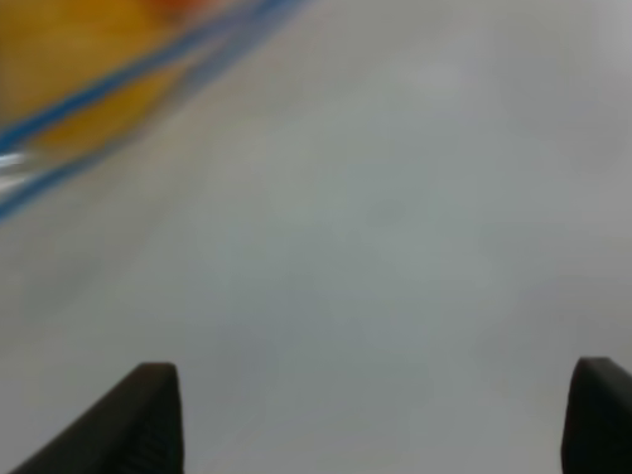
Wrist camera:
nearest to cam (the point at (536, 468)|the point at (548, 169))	the point at (536, 468)
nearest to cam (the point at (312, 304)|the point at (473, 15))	the point at (312, 304)
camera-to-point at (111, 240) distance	13.3 in
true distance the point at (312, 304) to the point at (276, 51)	5.0 in
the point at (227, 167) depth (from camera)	13.7 in
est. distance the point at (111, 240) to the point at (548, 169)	7.7 in
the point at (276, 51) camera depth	14.5 in
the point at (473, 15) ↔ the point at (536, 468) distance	8.4 in
